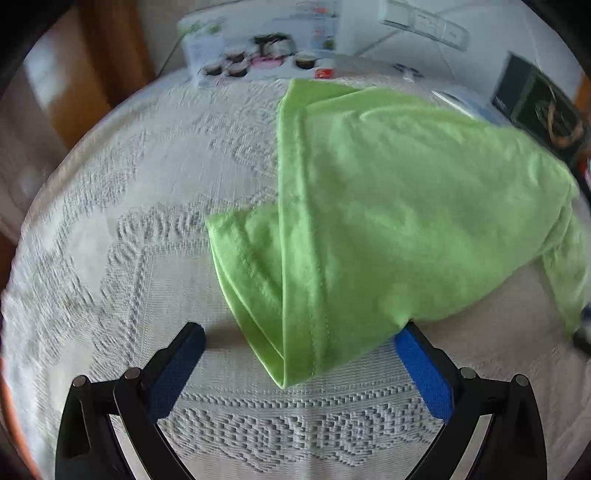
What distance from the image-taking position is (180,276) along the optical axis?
12.3 centimetres

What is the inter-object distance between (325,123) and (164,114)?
0.21m

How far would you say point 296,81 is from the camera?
0.19 metres

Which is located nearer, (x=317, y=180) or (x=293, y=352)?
(x=293, y=352)

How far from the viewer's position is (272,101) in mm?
198

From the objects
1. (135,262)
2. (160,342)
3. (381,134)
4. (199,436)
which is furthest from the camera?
(381,134)

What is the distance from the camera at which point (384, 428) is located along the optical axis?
0.274ft

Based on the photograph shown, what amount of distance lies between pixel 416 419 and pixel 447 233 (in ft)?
0.37

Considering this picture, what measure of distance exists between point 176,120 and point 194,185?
5.32 inches

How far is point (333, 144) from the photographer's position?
0.16 meters

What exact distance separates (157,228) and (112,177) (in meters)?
0.12

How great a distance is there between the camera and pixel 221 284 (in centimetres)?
11.4

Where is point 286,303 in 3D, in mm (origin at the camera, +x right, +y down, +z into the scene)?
(-6, 21, 103)

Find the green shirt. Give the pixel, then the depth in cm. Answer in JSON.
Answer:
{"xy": [388, 207], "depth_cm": 13.1}

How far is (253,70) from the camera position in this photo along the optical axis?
234 millimetres

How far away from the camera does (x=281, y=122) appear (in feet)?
0.57

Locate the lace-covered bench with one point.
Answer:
[111,259]

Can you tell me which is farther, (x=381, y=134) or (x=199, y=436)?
(x=381, y=134)

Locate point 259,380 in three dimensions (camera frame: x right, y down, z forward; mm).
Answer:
(-19, 60, 98)
